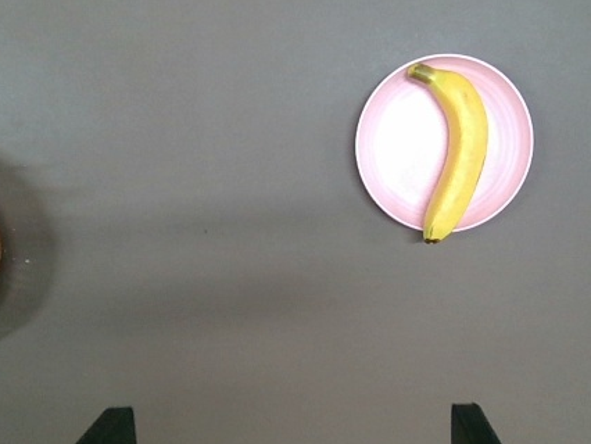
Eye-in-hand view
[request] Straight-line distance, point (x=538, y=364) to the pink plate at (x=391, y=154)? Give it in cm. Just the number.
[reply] 31.8
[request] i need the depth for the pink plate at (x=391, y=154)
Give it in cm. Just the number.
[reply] 60.8
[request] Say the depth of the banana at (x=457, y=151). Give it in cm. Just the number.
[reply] 56.2
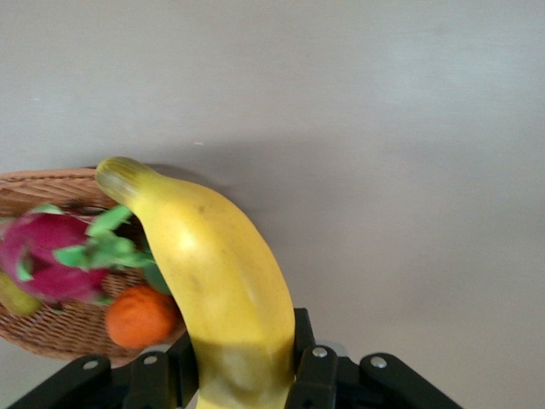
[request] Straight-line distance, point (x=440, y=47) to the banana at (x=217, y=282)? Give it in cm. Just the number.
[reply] 32.5
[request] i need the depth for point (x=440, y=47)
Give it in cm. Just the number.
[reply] 31.4
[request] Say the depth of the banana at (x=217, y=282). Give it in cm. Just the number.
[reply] 11.1
